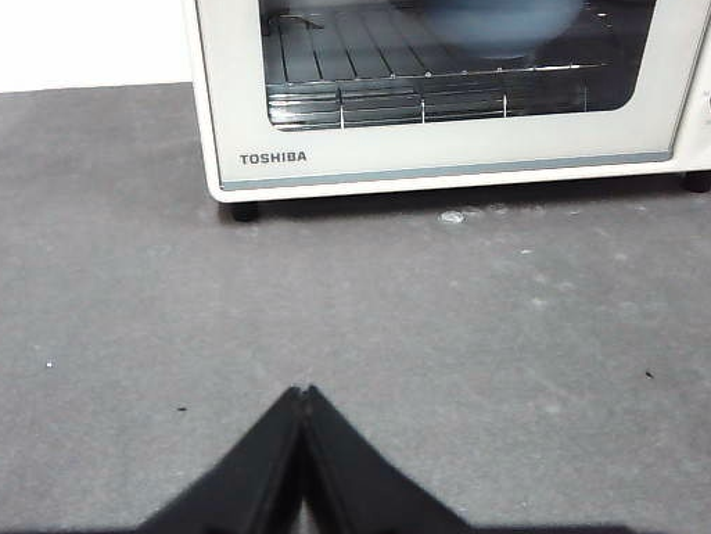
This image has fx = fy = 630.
Up or down from the gripper's aim in the wrist cam: how far to the oven at (444, 63)?
Answer:
up 6.0 centimeters
what's the forward distance to the oven at (444, 63) from the fingertips along the tool axis
Answer:
around 28.5 centimeters
how far left-right is the oven at (444, 63) relative to the hand
Answer:
right 8.2 centimeters
